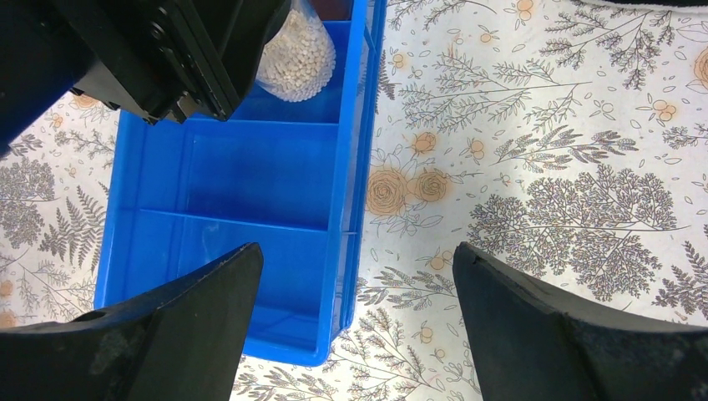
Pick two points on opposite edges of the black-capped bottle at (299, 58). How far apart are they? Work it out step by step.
Actual span ≈ 5.8 cm
Endpoints: (277, 97), (321, 22)
Apparent span = sqrt((321 - 277)^2 + (97 - 22)^2) = 87 px
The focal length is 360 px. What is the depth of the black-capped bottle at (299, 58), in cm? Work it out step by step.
Distance = focal length * actual span / apparent span = 360 * 5.8 / 87 = 24.0 cm
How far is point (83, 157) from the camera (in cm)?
40.6
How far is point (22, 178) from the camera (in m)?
0.423
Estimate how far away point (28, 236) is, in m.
0.415
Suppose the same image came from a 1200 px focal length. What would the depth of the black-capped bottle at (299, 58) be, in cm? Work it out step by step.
Distance = focal length * actual span / apparent span = 1200 * 5.8 / 87 = 80.0 cm
